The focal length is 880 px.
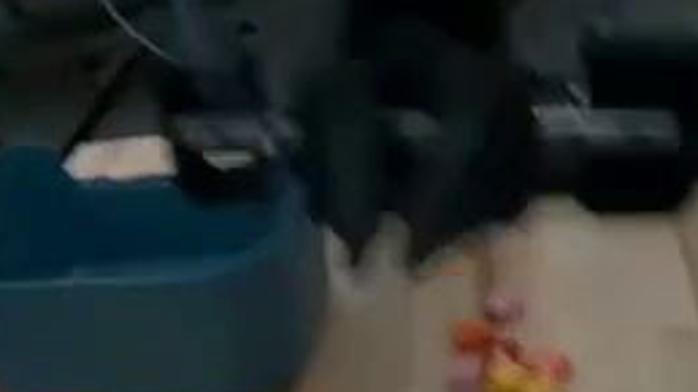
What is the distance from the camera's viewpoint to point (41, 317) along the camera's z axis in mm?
533

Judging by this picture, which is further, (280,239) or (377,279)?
(377,279)

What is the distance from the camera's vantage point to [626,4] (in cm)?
292.6

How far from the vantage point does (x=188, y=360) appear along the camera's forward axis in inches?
21.15

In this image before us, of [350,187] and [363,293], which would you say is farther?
[363,293]

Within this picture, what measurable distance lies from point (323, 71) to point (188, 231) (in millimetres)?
425

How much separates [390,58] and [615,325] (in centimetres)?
33.3

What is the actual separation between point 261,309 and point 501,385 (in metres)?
0.152

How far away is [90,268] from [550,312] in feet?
1.219

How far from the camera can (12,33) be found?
3735 millimetres

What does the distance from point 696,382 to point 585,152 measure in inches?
10.97

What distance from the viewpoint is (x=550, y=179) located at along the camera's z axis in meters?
0.299

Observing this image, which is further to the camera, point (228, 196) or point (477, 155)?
point (228, 196)

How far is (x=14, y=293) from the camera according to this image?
521mm

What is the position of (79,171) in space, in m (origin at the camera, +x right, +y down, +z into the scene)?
(-0.269, -0.022, 0.895)

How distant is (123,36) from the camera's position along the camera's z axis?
3497mm

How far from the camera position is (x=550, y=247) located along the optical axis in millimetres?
643

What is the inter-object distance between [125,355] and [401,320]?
18.7cm

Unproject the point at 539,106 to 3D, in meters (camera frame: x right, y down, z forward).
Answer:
(0.063, -0.029, 0.291)

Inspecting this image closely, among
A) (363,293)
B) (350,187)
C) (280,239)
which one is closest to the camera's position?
(350,187)

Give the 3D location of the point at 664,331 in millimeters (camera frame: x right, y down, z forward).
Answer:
(203, 87, 549)

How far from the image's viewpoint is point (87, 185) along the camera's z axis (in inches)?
27.55

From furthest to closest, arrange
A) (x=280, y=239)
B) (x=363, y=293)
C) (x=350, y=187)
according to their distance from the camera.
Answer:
(x=363, y=293), (x=280, y=239), (x=350, y=187)
